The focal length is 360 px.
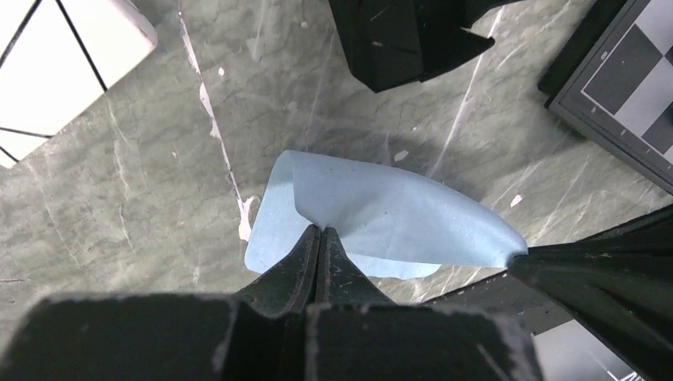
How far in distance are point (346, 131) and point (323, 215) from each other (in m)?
0.047

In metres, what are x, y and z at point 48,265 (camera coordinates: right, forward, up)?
(-0.125, 0.155, -0.032)

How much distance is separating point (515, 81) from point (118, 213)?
0.662ft

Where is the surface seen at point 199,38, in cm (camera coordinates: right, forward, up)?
(-4.9, 12.9, 5.5)

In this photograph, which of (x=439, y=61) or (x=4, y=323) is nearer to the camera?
(x=439, y=61)

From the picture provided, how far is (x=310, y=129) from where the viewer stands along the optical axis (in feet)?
0.534

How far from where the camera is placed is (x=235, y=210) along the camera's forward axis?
172 mm

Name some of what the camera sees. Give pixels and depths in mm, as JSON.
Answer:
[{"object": "chessboard", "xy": [637, 96], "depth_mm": 194}, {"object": "open black case", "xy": [402, 28], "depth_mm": 121}]

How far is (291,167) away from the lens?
15.3cm

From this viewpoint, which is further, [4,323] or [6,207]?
[4,323]

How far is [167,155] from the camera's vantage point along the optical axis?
0.147 metres

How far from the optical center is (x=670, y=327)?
13.4cm

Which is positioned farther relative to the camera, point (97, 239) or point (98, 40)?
point (97, 239)

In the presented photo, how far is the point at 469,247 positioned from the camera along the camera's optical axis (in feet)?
0.585

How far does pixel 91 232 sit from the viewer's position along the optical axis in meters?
0.154

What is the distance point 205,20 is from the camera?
12.6 cm

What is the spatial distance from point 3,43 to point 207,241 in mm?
112

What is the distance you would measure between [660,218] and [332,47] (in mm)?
364
